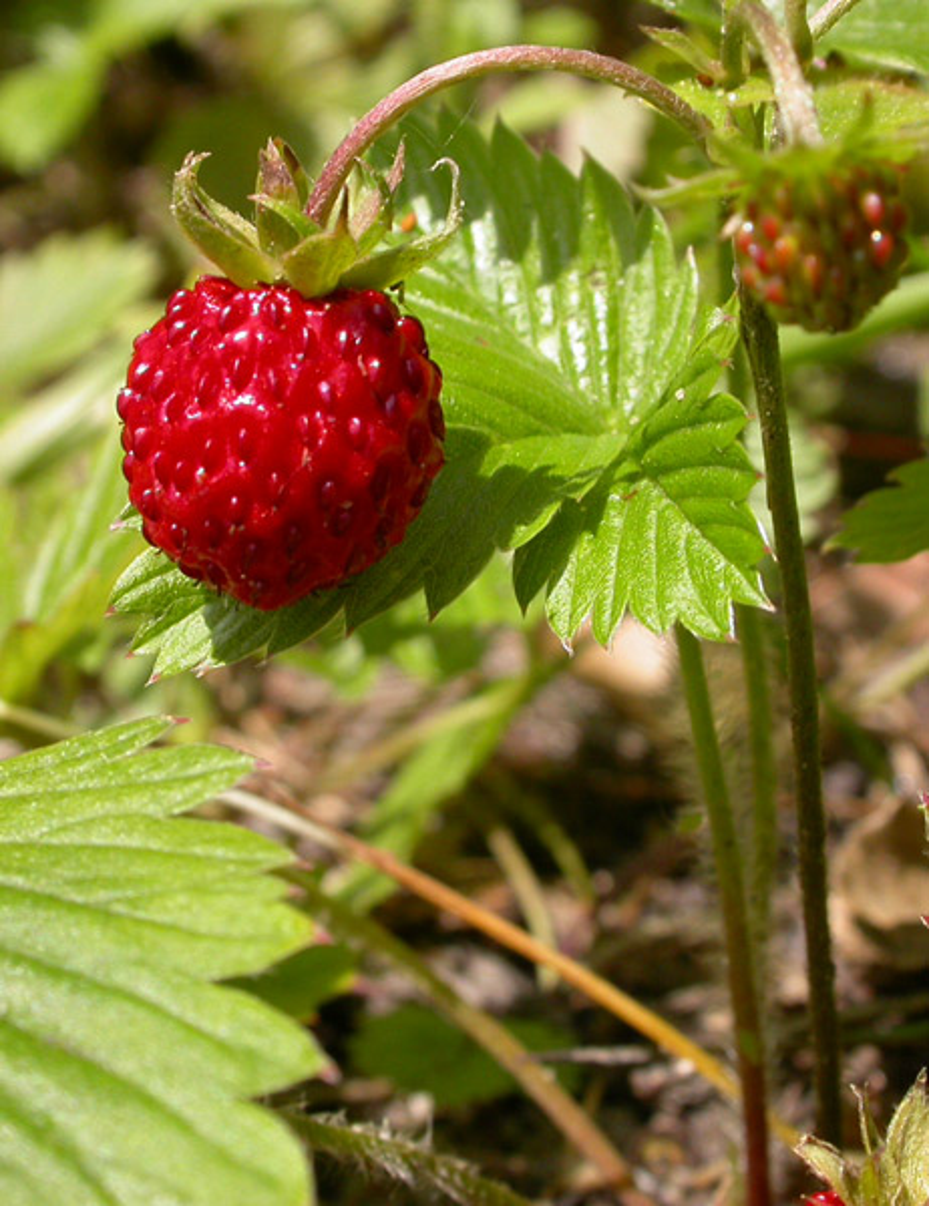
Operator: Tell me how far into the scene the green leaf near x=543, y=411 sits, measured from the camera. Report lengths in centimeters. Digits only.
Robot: 10.2
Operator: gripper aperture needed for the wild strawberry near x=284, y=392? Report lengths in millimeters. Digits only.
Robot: 12
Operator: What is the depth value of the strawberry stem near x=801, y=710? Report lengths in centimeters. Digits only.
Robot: 9.4
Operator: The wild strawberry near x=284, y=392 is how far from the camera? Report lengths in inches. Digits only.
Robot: 3.5
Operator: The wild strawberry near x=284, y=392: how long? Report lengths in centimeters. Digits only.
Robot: 1.8
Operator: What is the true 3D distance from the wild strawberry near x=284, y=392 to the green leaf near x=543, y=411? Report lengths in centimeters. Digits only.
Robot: 1.6
